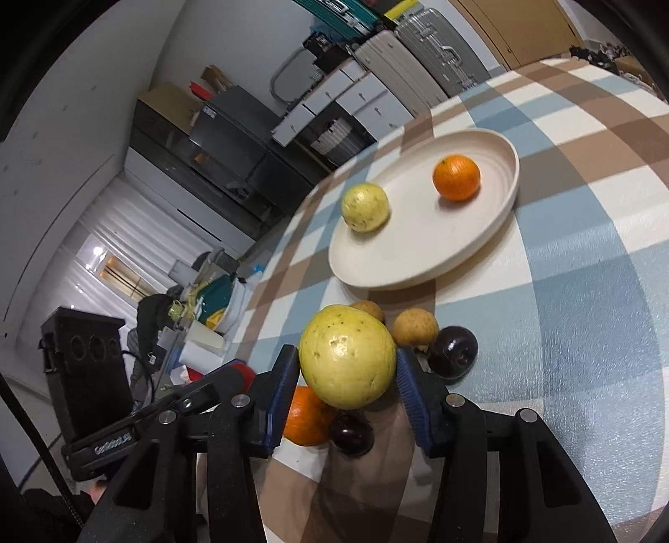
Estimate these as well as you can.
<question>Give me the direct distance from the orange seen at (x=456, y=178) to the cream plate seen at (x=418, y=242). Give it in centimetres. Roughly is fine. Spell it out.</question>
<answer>six centimetres</answer>
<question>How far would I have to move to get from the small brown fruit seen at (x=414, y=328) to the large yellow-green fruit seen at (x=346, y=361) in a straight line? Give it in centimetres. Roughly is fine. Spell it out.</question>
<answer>five centimetres</answer>
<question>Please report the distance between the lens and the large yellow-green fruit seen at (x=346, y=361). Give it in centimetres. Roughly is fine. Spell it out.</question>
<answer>eleven centimetres</answer>
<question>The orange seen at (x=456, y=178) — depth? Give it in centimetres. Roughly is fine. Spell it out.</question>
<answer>seventeen centimetres</answer>
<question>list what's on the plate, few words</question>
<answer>an orange and a yellow-green fruit</answer>
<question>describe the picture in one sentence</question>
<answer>A black two-finger gripper is at a round yellow fruit over a table with a checkered cloth, with more fruit and a plate on the table and a cluttered room behind.</answer>
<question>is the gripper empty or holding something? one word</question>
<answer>Holding</answer>
